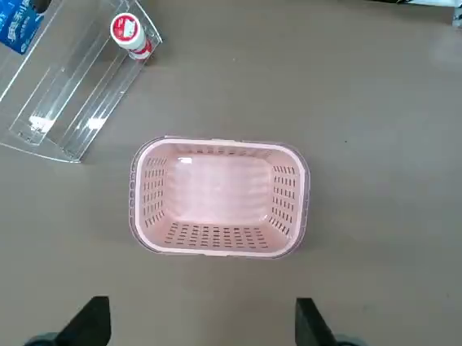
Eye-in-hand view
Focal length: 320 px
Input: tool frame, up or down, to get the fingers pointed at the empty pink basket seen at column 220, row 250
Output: down
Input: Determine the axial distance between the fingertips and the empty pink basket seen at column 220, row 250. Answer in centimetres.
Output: 39.0
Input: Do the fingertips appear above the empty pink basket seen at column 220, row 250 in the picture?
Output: no
